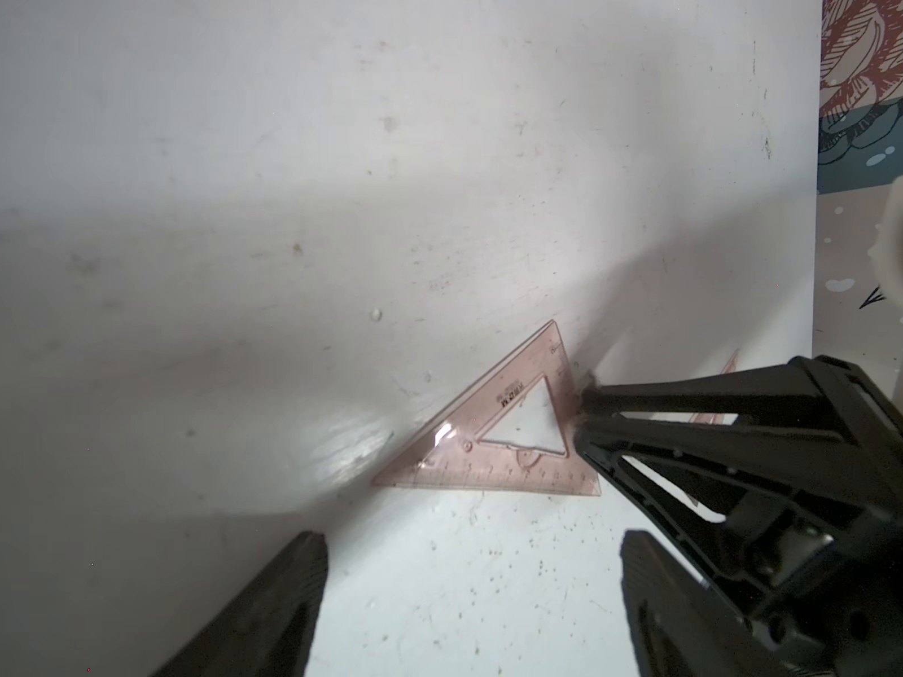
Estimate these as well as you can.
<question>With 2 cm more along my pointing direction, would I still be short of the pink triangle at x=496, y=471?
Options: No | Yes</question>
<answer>Yes</answer>
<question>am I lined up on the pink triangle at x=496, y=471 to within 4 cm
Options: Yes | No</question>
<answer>Yes</answer>
